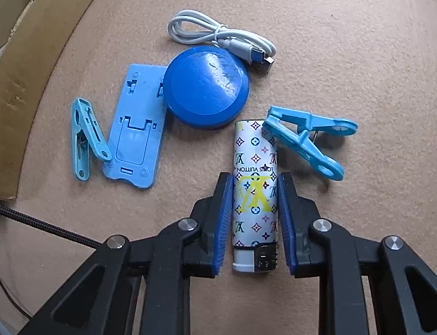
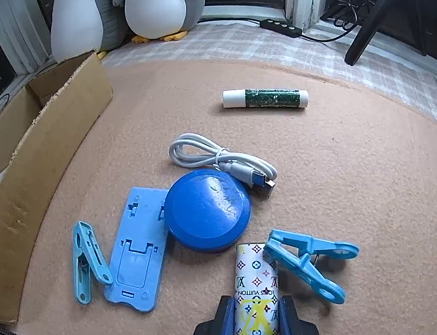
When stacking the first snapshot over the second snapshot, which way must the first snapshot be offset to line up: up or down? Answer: down
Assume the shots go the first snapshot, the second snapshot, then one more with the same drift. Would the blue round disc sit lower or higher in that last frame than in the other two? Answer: lower
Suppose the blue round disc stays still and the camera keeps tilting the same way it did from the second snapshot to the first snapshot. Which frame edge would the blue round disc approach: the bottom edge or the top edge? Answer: the top edge
